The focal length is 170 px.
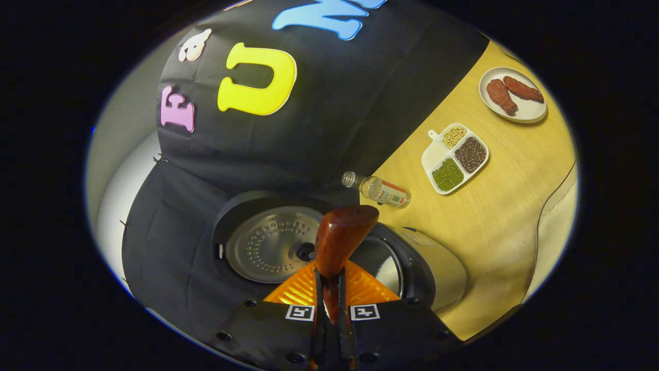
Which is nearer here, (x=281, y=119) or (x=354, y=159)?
(x=281, y=119)

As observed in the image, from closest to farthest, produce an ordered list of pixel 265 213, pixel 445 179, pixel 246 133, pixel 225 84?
pixel 265 213 < pixel 445 179 < pixel 225 84 < pixel 246 133

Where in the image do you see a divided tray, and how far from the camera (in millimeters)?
(455, 157), 289 millimeters

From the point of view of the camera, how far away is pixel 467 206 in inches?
9.50

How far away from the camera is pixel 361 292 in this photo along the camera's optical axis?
0.08m

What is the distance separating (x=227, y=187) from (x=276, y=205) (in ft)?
2.80

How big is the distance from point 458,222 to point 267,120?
67.2 cm

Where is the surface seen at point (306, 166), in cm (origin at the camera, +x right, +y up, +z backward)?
(-10.2, 10.7, -67.4)

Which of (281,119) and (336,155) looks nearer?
(281,119)

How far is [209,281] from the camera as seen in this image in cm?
53.2

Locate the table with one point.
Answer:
[514, 206]

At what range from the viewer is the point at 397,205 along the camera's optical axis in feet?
1.37

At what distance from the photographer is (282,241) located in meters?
0.23

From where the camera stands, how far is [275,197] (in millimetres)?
194

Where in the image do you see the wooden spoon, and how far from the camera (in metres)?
[342,239], 0.086 metres

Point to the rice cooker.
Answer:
(412, 268)

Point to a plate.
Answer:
(512,95)

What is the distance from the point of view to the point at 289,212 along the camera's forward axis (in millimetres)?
217

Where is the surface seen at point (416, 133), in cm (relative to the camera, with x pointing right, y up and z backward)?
(28.6, 21.0, -47.5)

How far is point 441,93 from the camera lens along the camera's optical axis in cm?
36.3

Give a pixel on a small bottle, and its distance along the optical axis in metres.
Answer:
[378,189], 0.373 metres

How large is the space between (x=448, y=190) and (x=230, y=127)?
2.598 ft

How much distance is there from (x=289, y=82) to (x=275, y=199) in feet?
1.47
